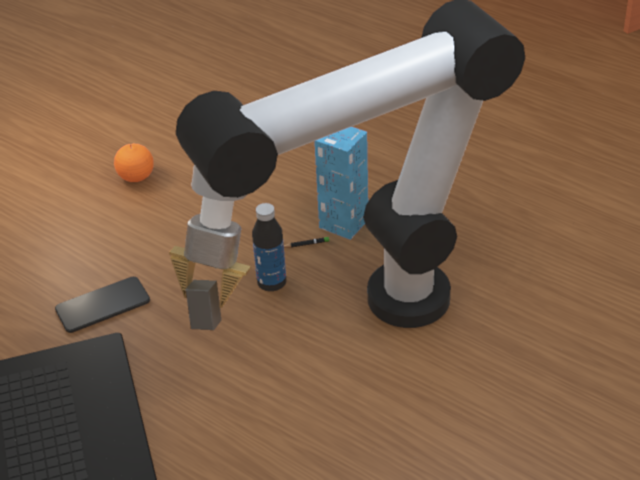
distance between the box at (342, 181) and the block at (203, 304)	0.41 meters
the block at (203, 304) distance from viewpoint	1.72 meters
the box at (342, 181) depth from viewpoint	2.01 meters
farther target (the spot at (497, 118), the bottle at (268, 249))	the spot at (497, 118)
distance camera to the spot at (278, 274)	1.98 meters
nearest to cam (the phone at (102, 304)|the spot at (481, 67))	the spot at (481, 67)
